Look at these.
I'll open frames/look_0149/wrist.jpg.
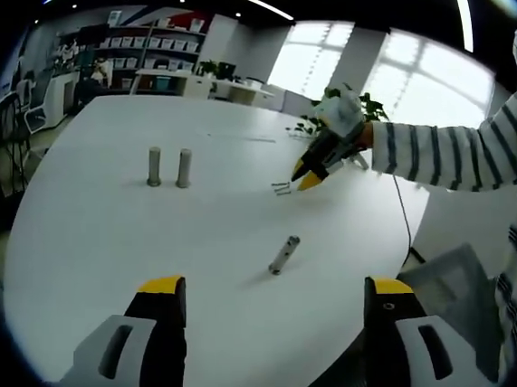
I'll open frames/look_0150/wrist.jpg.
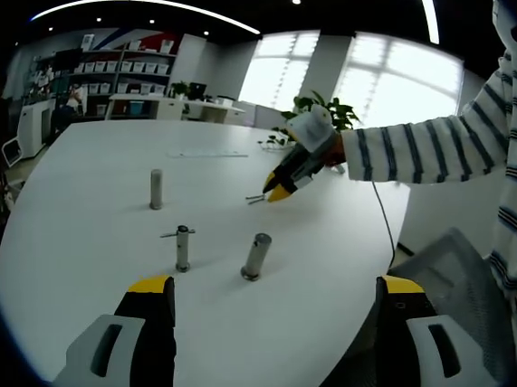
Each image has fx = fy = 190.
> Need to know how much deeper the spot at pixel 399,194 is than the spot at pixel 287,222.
Around 639 millimetres.
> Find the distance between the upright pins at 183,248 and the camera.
Around 191 millimetres.
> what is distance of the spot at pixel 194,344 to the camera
Around 133 millimetres.
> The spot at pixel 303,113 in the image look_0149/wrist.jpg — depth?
Around 1737 millimetres.
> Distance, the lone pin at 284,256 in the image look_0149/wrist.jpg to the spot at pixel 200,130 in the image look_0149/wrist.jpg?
Around 486 millimetres.
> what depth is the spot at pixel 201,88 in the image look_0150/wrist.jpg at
Around 3279 millimetres.
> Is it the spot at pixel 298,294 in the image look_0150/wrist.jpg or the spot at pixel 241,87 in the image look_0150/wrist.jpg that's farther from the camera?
The spot at pixel 241,87 in the image look_0150/wrist.jpg.
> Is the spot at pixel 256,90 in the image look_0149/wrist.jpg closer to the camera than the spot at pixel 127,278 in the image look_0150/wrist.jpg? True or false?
False.
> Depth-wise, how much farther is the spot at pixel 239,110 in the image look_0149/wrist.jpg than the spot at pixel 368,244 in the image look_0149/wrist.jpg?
Around 622 millimetres.
